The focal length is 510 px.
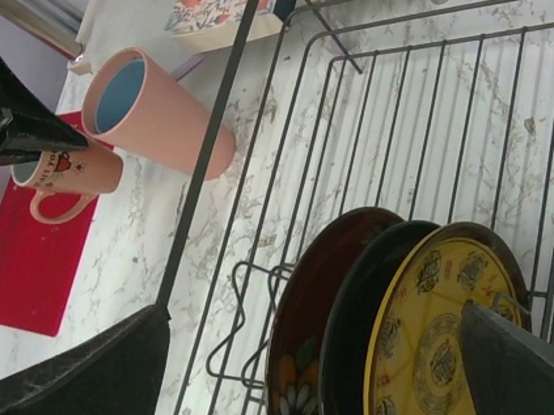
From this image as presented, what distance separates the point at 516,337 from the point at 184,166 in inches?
17.20

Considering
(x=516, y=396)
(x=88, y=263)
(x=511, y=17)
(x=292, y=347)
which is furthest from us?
(x=88, y=263)

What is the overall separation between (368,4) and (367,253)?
0.33 metres

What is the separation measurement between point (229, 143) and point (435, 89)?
213 mm

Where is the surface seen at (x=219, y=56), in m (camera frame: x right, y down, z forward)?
(-0.065, -0.172, 0.611)

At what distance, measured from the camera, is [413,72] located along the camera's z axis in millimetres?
436

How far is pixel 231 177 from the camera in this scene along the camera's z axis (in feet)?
1.73

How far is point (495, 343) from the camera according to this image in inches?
4.50

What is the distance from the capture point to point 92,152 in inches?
20.41

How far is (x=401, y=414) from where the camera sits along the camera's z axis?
237mm

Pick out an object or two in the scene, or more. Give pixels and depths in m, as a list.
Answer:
- dark plate [349, 324]: 0.229 m
- black-yellow plate [440, 363]: 0.259 m

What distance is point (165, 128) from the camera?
18.31 inches

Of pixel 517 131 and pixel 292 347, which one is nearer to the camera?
pixel 292 347

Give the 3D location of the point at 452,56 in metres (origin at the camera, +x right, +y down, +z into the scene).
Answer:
(0.144, -0.123, 0.418)

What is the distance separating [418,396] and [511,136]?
210 millimetres

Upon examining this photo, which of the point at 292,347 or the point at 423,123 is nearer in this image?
the point at 292,347

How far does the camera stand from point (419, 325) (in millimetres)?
249

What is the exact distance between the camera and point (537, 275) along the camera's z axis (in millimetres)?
316
